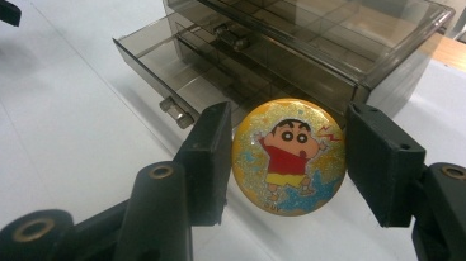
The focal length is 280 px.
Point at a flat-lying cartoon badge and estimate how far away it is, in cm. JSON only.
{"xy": [288, 161], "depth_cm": 8.5}
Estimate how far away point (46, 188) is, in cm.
22.7
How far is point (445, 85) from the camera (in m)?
0.303
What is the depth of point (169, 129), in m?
0.265
